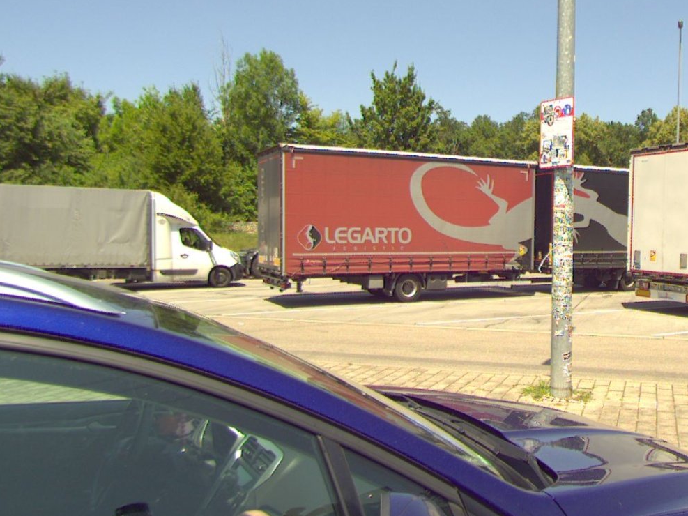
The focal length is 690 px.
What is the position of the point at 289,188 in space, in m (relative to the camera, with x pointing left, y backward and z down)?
(1.28, -17.93, -1.68)

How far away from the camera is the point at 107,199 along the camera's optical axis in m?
23.4

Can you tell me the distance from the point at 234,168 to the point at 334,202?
997 inches

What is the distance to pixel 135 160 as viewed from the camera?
40984mm

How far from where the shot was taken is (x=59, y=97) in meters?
47.2

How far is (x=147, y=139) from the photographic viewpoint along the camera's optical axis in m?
39.9

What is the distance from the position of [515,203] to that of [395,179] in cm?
406

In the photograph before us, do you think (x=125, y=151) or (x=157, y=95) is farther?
(x=157, y=95)

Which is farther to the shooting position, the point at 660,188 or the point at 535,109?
the point at 660,188

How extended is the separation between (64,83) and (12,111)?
9.71 m

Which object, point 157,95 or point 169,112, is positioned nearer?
point 169,112

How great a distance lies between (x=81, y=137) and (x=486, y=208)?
3204 cm

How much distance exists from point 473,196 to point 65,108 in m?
34.6

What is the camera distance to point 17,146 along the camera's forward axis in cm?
4022

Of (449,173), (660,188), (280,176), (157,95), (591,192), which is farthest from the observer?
(157,95)

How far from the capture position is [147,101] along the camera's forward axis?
45081 mm

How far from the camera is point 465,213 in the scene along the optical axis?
19657mm

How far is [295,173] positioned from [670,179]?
366 inches

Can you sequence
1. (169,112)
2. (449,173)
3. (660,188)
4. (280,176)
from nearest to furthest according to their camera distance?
1. (660,188)
2. (280,176)
3. (449,173)
4. (169,112)

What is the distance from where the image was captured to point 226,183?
40300 millimetres

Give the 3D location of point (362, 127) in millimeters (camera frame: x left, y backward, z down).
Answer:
(-1340, -45014, -8067)

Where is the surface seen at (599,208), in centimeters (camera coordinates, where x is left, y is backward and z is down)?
(-833, -2145, -159)

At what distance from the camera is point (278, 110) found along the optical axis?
140 feet
